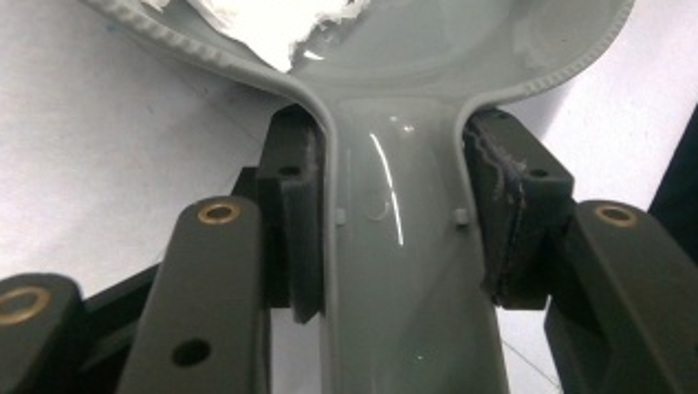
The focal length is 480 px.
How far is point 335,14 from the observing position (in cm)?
12.7

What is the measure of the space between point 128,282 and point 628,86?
0.559ft

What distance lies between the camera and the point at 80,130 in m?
0.117

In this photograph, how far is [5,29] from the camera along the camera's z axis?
0.119 m

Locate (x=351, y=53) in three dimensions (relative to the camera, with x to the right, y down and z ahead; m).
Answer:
(0.001, -0.038, 0.127)

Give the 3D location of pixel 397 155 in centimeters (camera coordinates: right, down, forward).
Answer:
(1.0, -0.9, 9.9)

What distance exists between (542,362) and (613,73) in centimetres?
10.4

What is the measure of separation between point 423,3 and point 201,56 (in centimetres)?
7.6

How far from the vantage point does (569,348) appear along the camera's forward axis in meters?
0.078

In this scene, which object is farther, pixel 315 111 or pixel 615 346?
pixel 315 111

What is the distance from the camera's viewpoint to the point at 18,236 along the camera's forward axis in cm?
10.8

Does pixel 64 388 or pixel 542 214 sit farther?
pixel 542 214

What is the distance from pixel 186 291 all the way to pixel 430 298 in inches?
1.73

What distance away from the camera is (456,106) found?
0.105m

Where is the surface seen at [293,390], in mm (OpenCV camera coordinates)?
(-13, 46, 114)

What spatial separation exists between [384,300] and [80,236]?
7.3 centimetres

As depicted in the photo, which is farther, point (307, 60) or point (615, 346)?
point (307, 60)

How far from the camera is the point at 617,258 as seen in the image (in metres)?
0.068

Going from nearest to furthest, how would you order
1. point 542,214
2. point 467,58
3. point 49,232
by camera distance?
point 542,214
point 49,232
point 467,58

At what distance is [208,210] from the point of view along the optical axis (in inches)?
3.11

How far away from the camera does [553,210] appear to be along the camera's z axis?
8.0cm

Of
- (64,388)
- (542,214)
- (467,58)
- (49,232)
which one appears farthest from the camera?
(467,58)

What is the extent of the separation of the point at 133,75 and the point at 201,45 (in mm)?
43
